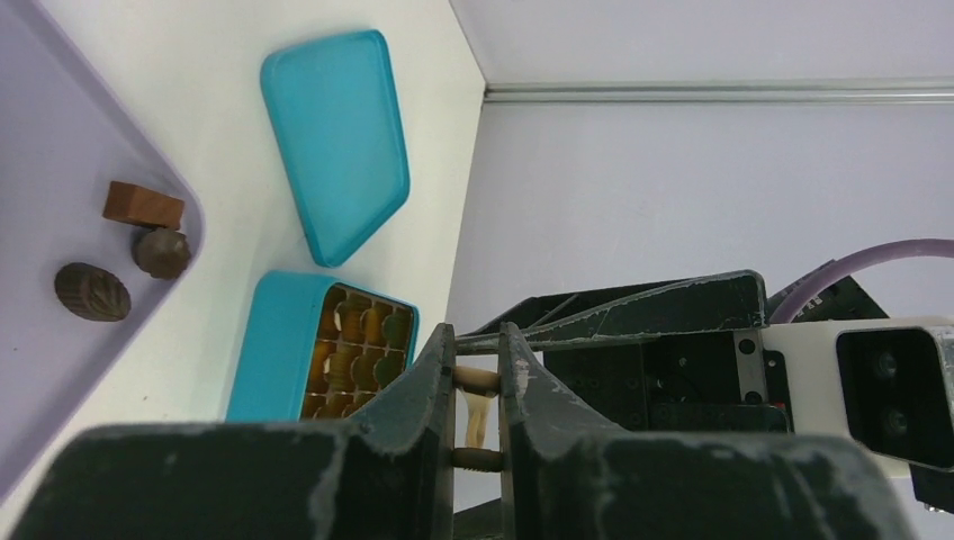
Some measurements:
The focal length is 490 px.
Along the tool axis, the teal lid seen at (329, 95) sits beyond the tool tip by 0.313 m.
Measured along the approach axis, the fingertips are short of the purple tray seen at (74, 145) by 0.121 m.
Horizontally, the teal lid is offset from the gripper to the left.
The horizontal offset in the image from the tool tip to the purple tray is 0.201 m left.
